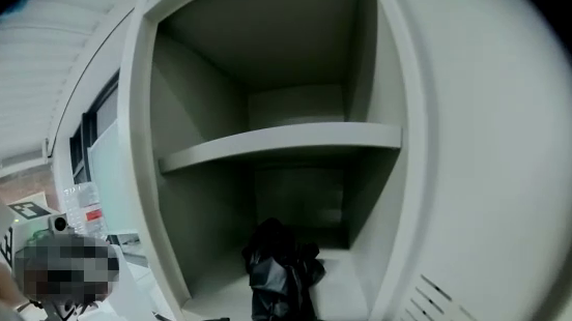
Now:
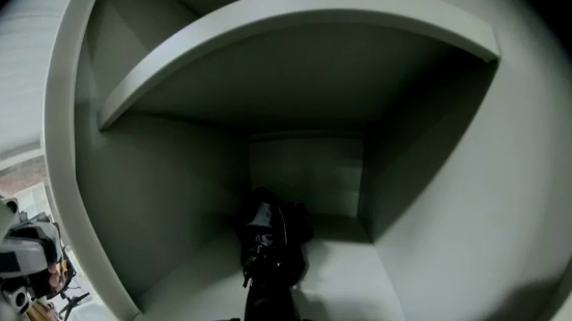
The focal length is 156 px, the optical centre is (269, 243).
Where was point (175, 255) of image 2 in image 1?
[207, 260]
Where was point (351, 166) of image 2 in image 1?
[335, 189]
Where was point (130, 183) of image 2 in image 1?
[182, 210]
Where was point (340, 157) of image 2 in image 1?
[326, 183]
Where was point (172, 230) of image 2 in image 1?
[206, 242]
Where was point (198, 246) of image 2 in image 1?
[221, 254]
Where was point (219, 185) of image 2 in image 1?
[234, 207]
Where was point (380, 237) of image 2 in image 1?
[352, 245]
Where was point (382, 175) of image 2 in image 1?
[354, 200]
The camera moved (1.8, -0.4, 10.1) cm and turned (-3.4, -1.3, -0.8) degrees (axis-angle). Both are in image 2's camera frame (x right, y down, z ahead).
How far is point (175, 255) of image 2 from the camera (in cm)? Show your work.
Same point in image 1: (207, 260)
Lens distortion: too large to triangulate
Depth by eye ≈ 21.1 cm
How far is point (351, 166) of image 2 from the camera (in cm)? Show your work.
Same point in image 1: (335, 189)
Lens distortion: too large to triangulate
Depth by eye ≈ 32.3 cm
